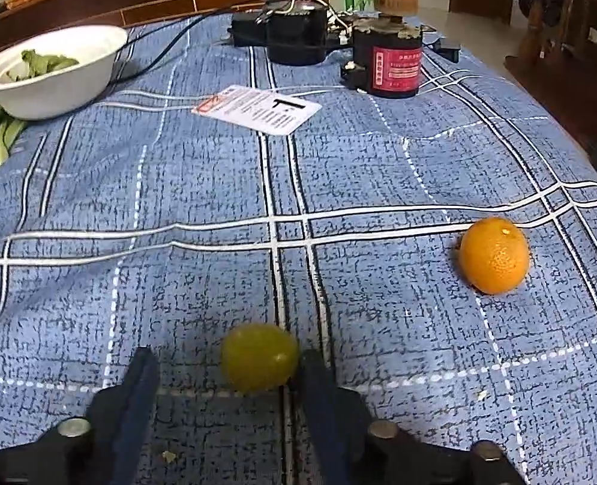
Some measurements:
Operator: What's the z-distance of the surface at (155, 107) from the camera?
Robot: about 26 cm
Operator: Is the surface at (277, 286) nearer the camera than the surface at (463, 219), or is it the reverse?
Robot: the surface at (277, 286)
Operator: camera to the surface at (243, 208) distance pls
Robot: about 18 cm
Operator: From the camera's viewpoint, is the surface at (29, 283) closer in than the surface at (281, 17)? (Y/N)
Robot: Y
